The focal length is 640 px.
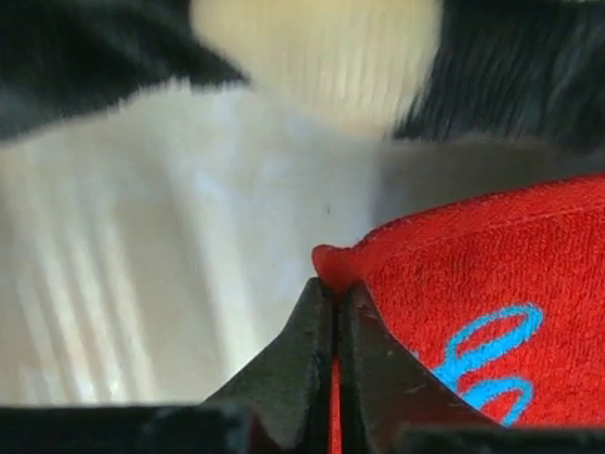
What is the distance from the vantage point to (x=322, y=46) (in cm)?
9.6

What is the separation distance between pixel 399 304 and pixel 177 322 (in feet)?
0.259

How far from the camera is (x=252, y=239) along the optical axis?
18.8 cm

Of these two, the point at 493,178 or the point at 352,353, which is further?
the point at 493,178

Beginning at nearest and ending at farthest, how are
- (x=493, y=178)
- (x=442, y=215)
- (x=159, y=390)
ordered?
(x=442, y=215)
(x=493, y=178)
(x=159, y=390)

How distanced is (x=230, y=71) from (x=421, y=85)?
36mm

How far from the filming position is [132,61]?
0.371ft

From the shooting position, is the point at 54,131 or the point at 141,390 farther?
the point at 141,390

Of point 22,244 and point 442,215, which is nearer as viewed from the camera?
point 442,215

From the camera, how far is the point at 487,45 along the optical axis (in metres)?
0.094

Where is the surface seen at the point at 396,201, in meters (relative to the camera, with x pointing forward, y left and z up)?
(0.183, -0.027, 0.007)

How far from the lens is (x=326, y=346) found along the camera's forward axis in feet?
0.342

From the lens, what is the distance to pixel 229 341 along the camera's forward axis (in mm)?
198

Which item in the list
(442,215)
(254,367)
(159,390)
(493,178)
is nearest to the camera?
(254,367)

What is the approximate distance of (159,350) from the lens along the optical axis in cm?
20.0

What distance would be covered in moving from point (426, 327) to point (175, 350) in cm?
8.6

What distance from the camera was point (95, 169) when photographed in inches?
7.26

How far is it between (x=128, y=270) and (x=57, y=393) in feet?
0.160

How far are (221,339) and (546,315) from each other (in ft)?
0.317

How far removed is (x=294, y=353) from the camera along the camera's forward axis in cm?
9.9

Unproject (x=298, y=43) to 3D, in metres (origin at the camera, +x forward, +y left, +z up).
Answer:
(0.097, 0.000, 0.028)

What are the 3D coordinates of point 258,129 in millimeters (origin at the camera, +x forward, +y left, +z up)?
(179, 12, 27)

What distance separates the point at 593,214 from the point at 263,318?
10.0cm
